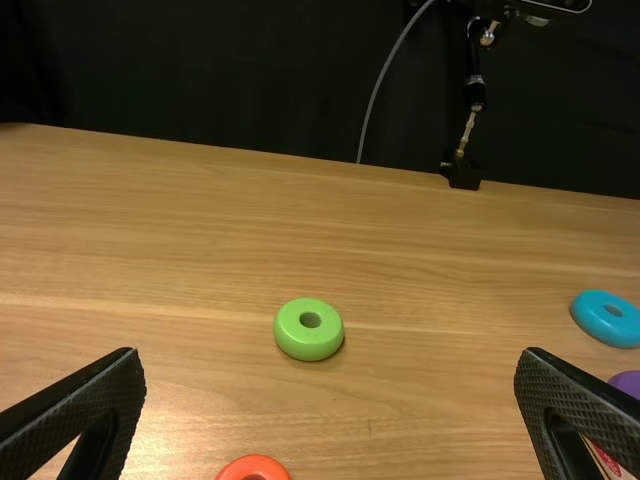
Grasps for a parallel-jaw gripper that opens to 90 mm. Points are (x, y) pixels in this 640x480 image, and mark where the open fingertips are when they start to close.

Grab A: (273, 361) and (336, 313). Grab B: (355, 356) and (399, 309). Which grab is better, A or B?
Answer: A

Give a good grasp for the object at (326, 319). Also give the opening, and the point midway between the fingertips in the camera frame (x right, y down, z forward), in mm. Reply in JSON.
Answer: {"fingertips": [[259, 326], [355, 344]], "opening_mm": 74, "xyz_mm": [-12, 74, 296]}

